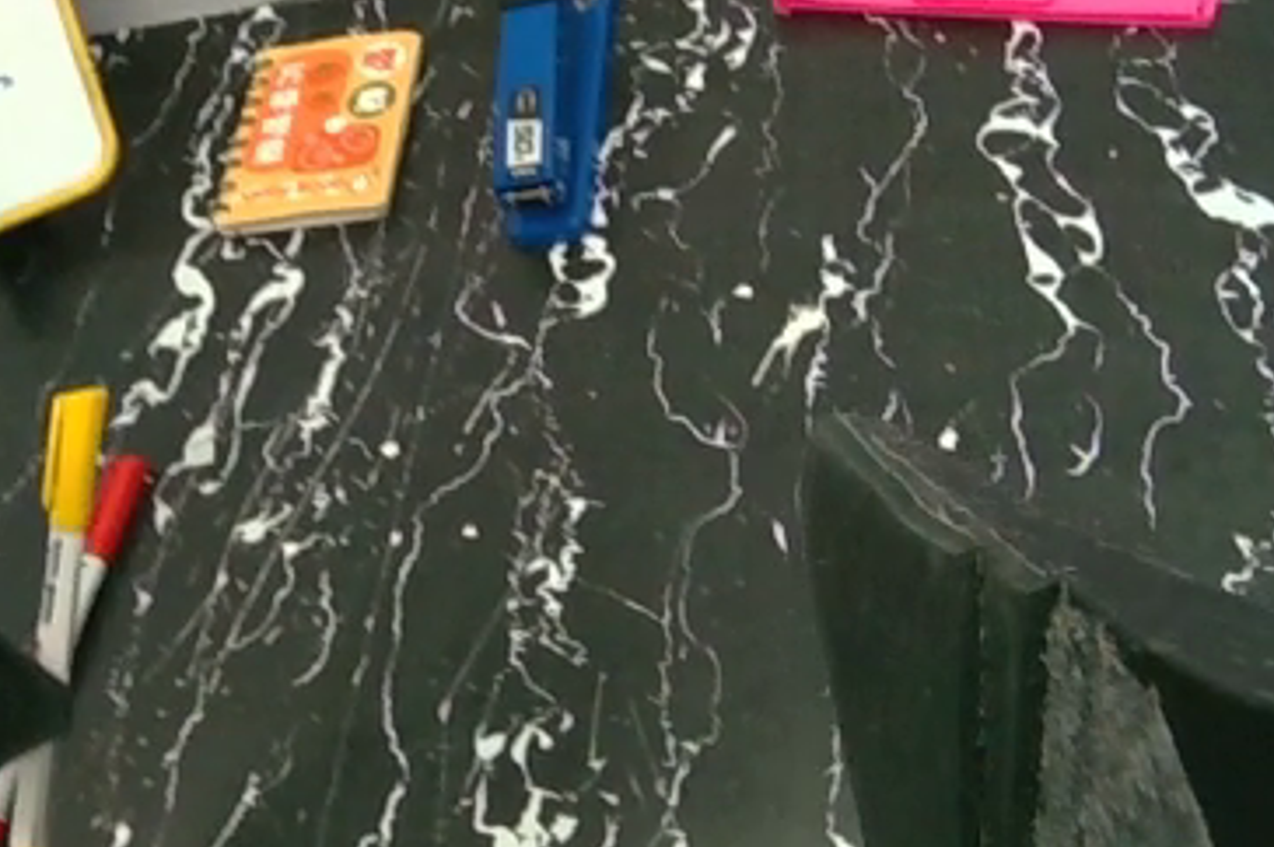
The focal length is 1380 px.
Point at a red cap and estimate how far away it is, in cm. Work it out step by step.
Pixel: (127, 474)
Edges: (93, 554), (133, 457)
Apparent size = sqrt((133 - 93)**2 + (554 - 457)**2) = 105 px
True size ~ 3.8 cm
Depth = focal length * true size / apparent size = 1380 * 3.8 / 105 = 49.9 cm
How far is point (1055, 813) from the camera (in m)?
0.089
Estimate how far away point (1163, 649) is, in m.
0.081
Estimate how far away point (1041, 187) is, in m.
0.464
